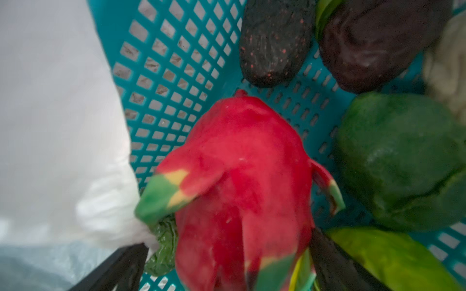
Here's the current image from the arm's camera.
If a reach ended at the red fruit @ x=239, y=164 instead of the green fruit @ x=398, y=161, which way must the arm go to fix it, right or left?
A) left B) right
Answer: B
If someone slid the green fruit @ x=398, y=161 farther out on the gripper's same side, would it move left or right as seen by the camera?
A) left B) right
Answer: B
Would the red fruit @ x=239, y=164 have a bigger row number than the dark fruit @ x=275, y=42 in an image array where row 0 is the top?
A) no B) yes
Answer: B
